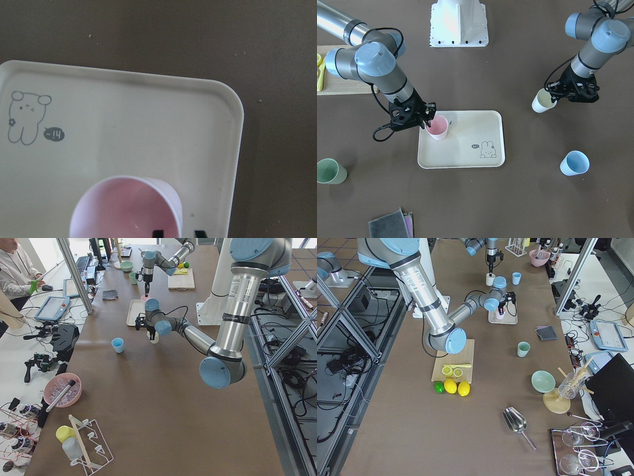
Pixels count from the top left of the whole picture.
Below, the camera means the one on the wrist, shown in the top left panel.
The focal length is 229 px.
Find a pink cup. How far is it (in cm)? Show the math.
Position in the image: (124, 211)
Opposite edges: (76, 206), (181, 206)
Size in the image = 181 - 76 = 105 px
True size ≈ 9.6 cm
Distance from the camera = focal length * true size / size in the image = 229 * 9.6 / 105 = 20.9 cm
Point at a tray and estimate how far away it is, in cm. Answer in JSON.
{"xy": [124, 124], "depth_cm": 24.9}
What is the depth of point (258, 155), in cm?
21.5
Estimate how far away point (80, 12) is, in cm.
28.8
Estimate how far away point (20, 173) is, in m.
0.270
